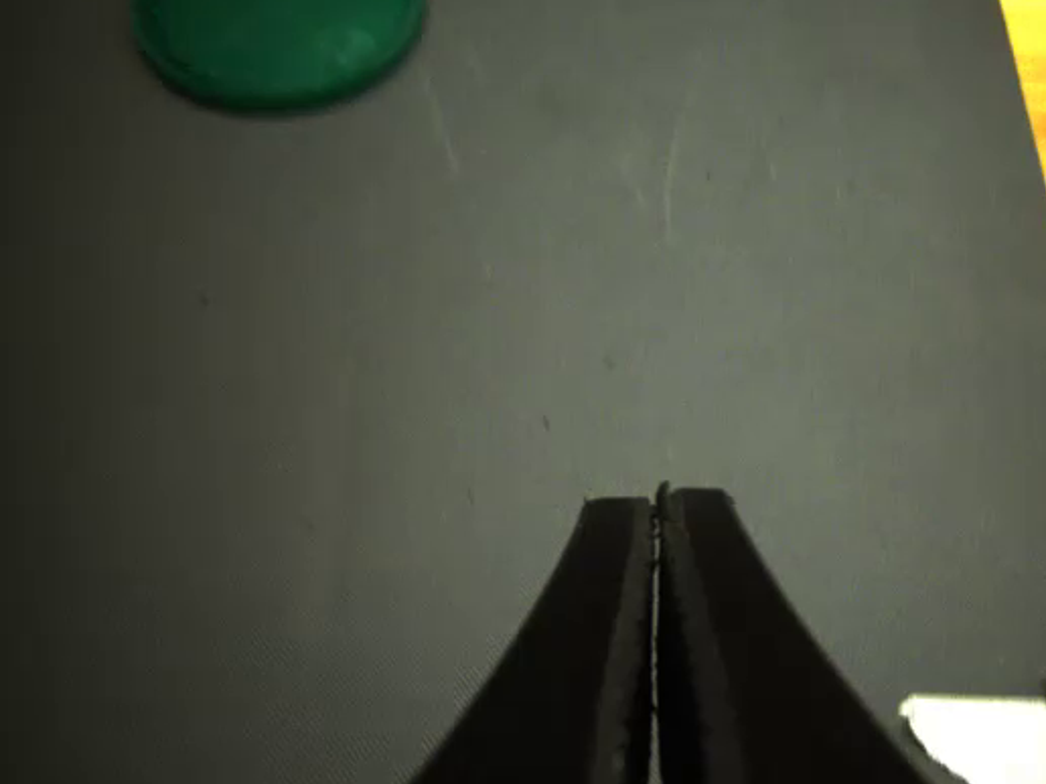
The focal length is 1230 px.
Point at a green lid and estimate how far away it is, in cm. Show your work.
Pixel: (278, 11)
Opposite edges: (132, 18), (424, 18)
Span in pixels = 424 - 132 = 292 px
Real span ≈ 6.8 cm
Depth = focal length * real span / span in pixels = 1230 * 6.8 / 292 = 28.6 cm
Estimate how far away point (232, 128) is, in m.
0.295
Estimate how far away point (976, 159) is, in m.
0.307
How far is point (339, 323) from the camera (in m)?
0.274
